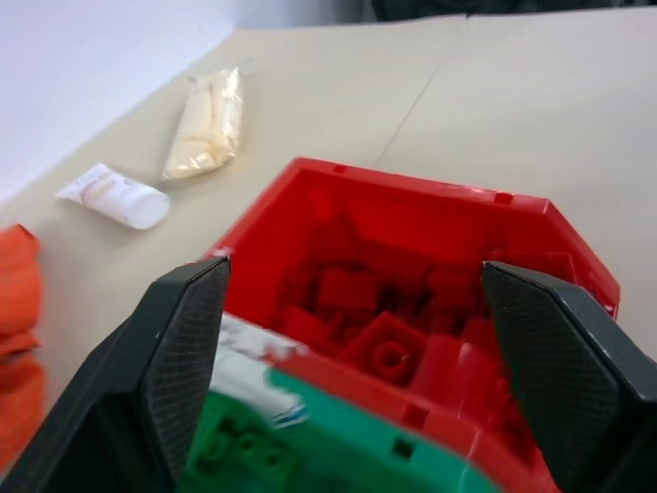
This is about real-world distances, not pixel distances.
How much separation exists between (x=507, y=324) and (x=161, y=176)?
43.1 centimetres

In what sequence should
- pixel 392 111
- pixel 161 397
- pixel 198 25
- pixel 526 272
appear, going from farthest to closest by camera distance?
pixel 198 25 > pixel 392 111 > pixel 526 272 > pixel 161 397

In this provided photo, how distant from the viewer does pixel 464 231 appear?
210mm

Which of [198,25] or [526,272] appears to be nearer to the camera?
[526,272]

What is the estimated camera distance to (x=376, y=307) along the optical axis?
0.233 metres

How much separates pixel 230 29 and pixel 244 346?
752mm

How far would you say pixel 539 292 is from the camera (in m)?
0.078

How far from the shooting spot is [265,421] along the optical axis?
0.159 metres

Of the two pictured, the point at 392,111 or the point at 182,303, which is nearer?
the point at 182,303

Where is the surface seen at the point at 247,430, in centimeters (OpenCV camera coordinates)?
(-4.0, 9.1, 20.0)

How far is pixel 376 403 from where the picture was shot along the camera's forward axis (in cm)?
13.9

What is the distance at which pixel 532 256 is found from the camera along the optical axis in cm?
19.3

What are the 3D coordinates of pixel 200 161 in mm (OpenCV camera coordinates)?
(-129, -87, 411)

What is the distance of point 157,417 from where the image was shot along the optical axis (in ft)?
0.199

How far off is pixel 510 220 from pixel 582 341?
13.8cm

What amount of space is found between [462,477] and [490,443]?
0.051 feet

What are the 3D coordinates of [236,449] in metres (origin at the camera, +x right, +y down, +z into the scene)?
(-0.046, 0.101, 0.202)

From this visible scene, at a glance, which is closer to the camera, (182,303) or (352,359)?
(182,303)

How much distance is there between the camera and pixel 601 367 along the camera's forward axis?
61 millimetres

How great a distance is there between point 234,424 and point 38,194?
44.3 cm

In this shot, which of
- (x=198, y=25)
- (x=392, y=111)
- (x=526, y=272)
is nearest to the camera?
(x=526, y=272)

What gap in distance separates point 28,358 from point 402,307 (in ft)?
0.867

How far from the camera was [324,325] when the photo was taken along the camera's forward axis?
8.77 inches
